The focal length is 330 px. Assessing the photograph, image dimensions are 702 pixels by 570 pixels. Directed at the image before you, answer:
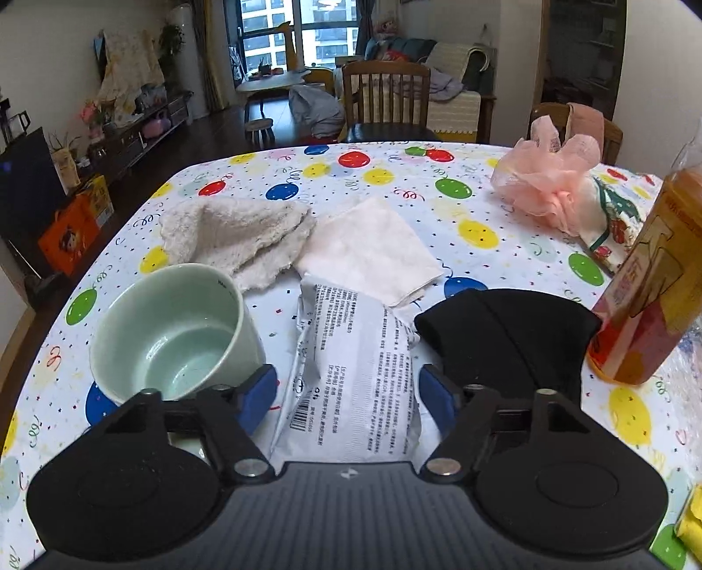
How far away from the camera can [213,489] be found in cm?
4.8

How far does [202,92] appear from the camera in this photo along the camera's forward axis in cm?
348.5

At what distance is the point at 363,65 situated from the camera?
135.0 cm

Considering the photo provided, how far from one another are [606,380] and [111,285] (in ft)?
1.447

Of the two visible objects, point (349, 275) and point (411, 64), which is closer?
point (349, 275)

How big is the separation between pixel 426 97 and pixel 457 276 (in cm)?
158.2

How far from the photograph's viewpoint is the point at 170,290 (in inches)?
6.64

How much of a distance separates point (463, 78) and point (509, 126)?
18.12 inches

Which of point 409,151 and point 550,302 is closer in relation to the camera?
point 550,302

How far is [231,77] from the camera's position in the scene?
362.8 centimetres

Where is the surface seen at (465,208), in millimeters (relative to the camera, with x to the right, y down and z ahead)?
(127, -90, 333)

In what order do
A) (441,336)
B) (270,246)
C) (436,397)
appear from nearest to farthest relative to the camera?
(436,397), (441,336), (270,246)

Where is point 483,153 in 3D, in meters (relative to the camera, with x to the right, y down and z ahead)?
(0.212, -0.219, 0.453)

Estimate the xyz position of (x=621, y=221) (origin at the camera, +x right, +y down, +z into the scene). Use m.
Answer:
(0.259, -0.067, 0.227)

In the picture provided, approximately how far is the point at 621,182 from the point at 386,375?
1.948ft

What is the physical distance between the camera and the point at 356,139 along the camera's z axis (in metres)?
1.401

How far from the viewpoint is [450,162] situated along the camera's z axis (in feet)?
1.384

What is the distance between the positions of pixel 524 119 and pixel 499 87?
29.8cm

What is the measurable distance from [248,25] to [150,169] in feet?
8.877

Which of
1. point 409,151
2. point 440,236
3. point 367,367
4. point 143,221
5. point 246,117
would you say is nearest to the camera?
point 367,367

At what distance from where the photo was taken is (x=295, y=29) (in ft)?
10.864

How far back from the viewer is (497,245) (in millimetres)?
287
